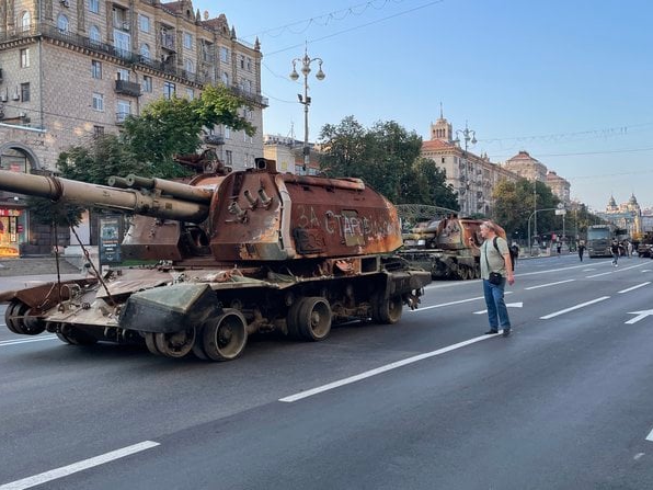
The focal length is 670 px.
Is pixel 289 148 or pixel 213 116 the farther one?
pixel 289 148

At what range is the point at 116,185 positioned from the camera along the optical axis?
8417 millimetres

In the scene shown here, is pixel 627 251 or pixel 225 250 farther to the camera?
pixel 627 251

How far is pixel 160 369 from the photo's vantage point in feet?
25.4

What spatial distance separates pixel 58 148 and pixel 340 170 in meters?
19.0

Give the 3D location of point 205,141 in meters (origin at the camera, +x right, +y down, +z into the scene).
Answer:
(-10.06, -8.59, 56.69)

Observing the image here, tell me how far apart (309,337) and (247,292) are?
1.33 metres

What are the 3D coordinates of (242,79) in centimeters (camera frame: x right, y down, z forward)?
(-822, -1630, 6679)

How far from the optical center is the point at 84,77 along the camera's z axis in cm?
4862

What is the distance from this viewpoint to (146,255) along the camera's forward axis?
10167 mm

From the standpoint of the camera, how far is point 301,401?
6173 mm

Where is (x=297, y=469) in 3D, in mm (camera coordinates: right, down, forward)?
(-186, 1450, 4356)

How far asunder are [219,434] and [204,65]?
196ft

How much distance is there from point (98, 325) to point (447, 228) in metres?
21.2

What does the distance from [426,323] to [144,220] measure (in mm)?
5117

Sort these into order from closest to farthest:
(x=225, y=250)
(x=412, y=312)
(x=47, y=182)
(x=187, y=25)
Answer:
(x=47, y=182), (x=225, y=250), (x=412, y=312), (x=187, y=25)

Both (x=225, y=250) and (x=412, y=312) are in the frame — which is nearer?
(x=225, y=250)

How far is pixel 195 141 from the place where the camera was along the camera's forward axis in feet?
115

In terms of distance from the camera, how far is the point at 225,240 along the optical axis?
31.3 ft

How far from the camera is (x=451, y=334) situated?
34.1 feet

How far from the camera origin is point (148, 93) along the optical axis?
5507 cm

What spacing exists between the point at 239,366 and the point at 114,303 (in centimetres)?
173

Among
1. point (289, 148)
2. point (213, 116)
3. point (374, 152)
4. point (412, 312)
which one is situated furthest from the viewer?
point (289, 148)
